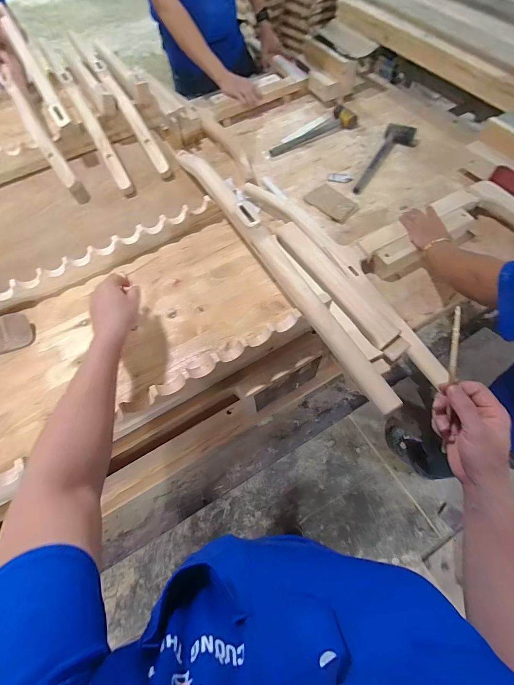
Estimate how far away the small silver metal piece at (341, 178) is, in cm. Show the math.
Edges: (327, 177), (352, 179)
Actual size across the view ≈ 7.9 cm
Size in pixels = √((352 − 327)² + (179 − 177)²) = 25 px
Focal length ≈ 320 px
Depth = focal length × actual size ÷ size in pixels = 320 × 7.9 ÷ 25 = 101.1 cm
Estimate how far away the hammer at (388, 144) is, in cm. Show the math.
Edges: (397, 123), (358, 194)
Actual size across the view ≈ 25.2 cm
Size in pixels = √((397 − 358)² + (194 − 123)²) = 81 px
Depth = focal length × actual size ÷ size in pixels = 320 × 25.2 ÷ 81 = 99.6 cm
